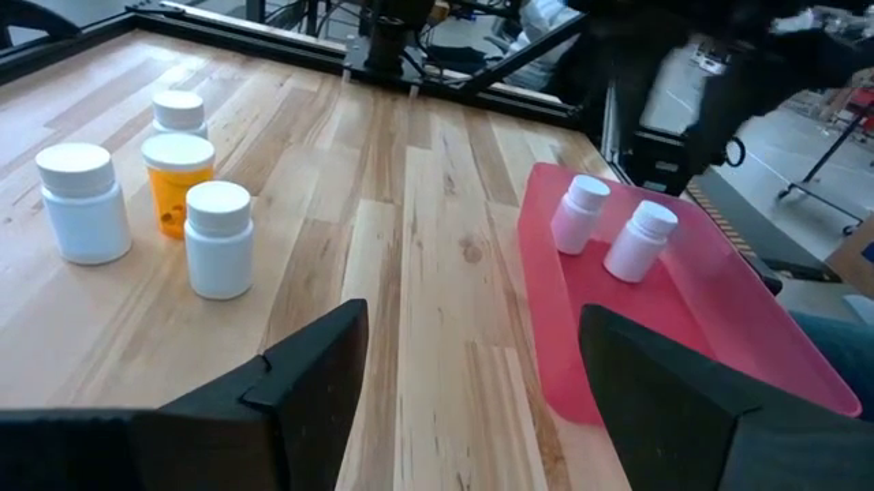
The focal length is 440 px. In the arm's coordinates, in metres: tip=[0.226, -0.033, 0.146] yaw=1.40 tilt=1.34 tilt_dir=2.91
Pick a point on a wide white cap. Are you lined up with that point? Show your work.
Wide white cap: at (216, 198)
Where the gripper would land, going straight down: below the image
Error right in the image ≈ -0.131 m
Error up in the image ≈ 0.160 m
Image right, in the arm's axes = (cos(yaw), sin(yaw)) = (cos(1.40), sin(1.40)) = (0.170, 0.985)
Image up, in the arm's axes = (-sin(yaw), cos(yaw)) = (-0.985, 0.170)
Move = error right · image right + error up · image up = -0.131 · (0.170, 0.985) + 0.160 · (-0.985, 0.170) = (-0.180, -0.102) m
New position = tip + move = (0.226, -0.033) + (-0.180, -0.102) = (0.046, -0.135) m
Distance to move = √((-0.180)² + (-0.102)²) = 0.207 m
Lined up (within 0.02 m)? 0.207 ≥ 0.02, so no
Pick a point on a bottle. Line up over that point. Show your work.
Bottle: at (83, 198)
Where the gripper would land, going straight down: below the image
Error right in the image ≈ -0.209 m
Error up in the image ≈ 0.158 m
Image right, in the arm's axes = (cos(yaw), sin(yaw)) = (cos(1.40), sin(1.40)) = (0.170, 0.985)
Image up, in the arm's axes = (-sin(yaw), cos(yaw)) = (-0.985, 0.170)
Move = error right · image right + error up · image up = -0.209 · (0.170, 0.985) + 0.158 · (-0.985, 0.170) = (-0.191, -0.179) m
New position = tip + move = (0.226, -0.033) + (-0.191, -0.179) = (0.035, -0.212) m
Distance to move = √((-0.191)² + (-0.179)²) = 0.262 m
Lined up already (within 0.02 m)? 0.262 ≥ 0.02, so no
